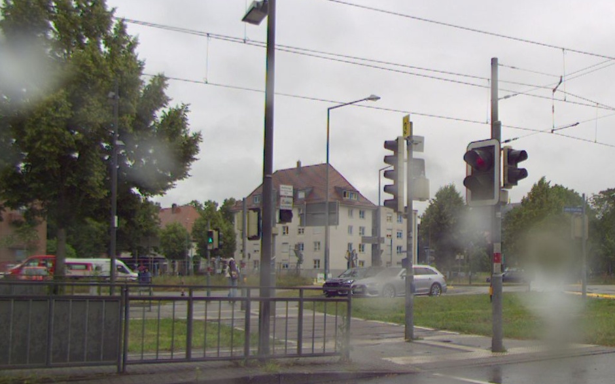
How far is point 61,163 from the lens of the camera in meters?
30.0

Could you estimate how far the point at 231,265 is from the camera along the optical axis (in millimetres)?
27796

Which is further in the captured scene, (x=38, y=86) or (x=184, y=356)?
(x=38, y=86)

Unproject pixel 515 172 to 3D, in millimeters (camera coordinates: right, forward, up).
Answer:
(3188, 9610, 302)

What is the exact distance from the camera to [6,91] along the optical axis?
28.0 m

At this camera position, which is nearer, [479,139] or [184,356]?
[184,356]

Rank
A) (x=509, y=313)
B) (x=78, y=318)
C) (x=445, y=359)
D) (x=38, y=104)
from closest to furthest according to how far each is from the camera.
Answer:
(x=78, y=318), (x=445, y=359), (x=509, y=313), (x=38, y=104)

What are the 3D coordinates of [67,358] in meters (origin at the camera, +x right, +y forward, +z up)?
(-2.49, 7.05, -1.70)

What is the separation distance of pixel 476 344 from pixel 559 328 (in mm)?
2327

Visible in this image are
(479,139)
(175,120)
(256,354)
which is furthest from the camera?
(175,120)

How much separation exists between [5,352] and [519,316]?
11126mm

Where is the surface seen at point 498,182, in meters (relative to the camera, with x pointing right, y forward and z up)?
(2.97, 9.74, 0.16)

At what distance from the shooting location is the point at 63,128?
2635 cm

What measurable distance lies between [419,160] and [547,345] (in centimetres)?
450

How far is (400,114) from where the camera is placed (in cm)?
1238

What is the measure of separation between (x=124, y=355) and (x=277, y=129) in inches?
423

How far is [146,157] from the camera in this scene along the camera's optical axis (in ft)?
102

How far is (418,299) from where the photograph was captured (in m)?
21.9

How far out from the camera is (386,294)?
74.0 ft

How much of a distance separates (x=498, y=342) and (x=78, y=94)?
74.8 ft

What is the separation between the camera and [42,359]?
22.9ft

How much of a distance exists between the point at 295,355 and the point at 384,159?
5036 mm

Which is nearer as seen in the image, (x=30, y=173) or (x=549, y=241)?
(x=30, y=173)
